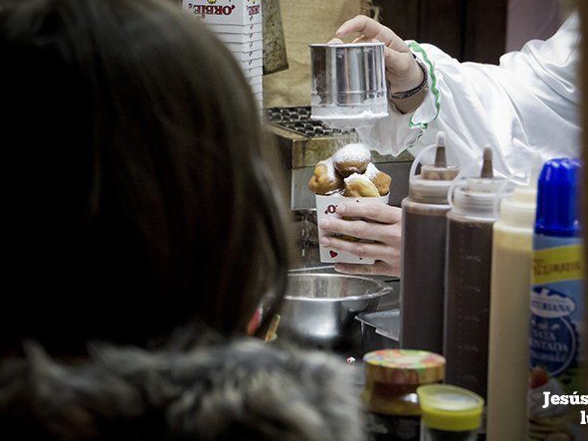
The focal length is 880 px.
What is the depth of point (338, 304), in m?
1.580
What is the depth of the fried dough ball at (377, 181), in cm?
225.6
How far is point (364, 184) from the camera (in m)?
2.162
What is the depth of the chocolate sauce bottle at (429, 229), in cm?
121.8
